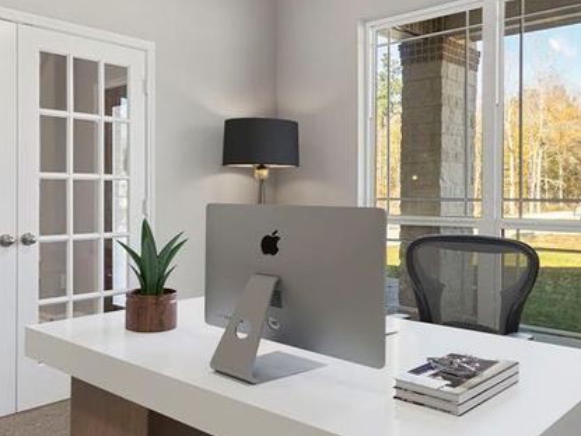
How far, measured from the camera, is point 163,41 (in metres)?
4.16

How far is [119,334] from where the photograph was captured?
2.16m

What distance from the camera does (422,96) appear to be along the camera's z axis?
4245 millimetres

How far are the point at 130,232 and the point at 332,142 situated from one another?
1.54 meters

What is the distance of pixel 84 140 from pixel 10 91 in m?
0.52

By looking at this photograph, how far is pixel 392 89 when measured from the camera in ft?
14.5

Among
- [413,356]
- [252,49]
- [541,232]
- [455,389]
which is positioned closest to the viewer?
[455,389]

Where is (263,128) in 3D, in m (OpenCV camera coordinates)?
(-0.18, -0.61, 4.35)

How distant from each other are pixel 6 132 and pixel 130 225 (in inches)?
38.0

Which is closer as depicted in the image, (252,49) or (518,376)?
(518,376)

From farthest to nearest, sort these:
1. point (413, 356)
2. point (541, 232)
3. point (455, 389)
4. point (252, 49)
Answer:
point (252, 49)
point (541, 232)
point (413, 356)
point (455, 389)

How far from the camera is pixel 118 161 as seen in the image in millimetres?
3982

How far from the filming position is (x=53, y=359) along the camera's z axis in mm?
2112

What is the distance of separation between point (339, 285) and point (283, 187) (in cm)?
336

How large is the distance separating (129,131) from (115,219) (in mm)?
552

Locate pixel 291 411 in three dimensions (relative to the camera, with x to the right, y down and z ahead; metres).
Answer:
(0.00, 0.41, 1.47)

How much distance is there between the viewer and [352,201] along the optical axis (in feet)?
14.8

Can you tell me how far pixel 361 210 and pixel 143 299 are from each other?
94 cm

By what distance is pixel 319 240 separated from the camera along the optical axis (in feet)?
5.40

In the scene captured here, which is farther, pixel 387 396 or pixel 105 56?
pixel 105 56

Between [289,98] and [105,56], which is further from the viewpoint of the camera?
[289,98]

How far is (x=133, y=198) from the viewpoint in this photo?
407cm

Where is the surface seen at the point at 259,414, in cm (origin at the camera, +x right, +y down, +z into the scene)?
(-7, 43, 149)
